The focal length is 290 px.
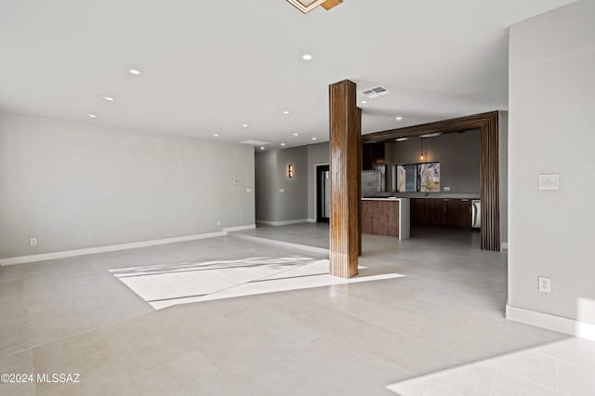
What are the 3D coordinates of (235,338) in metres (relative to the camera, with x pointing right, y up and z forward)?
(-0.52, -1.19, 2.46)

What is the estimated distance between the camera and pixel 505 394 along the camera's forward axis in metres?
1.73

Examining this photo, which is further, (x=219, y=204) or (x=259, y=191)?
(x=259, y=191)

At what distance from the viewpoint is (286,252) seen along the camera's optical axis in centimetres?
606

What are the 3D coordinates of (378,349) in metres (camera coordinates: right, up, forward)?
(0.63, -1.18, 2.26)

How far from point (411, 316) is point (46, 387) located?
9.48 feet

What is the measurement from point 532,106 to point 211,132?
6346 millimetres

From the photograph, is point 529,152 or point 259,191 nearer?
point 529,152

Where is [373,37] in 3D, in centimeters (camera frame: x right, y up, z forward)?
(75, 159, 289)

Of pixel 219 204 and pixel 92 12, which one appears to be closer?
pixel 92 12

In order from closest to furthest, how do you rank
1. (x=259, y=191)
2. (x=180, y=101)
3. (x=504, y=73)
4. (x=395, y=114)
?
(x=504, y=73) < (x=180, y=101) < (x=395, y=114) < (x=259, y=191)

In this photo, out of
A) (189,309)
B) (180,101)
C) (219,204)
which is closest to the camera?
(189,309)

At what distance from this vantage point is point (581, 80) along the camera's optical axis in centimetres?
238

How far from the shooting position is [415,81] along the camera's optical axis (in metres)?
4.07

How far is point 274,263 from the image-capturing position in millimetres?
5086

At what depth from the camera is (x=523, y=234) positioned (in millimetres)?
2629

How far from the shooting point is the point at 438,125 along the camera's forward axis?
6582mm

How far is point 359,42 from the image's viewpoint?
118 inches

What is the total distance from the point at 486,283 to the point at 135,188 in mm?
7127

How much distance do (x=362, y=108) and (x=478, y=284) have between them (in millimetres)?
3470

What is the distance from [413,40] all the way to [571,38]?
1.25 m

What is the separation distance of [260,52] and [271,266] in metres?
3.23

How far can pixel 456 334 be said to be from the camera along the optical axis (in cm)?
247
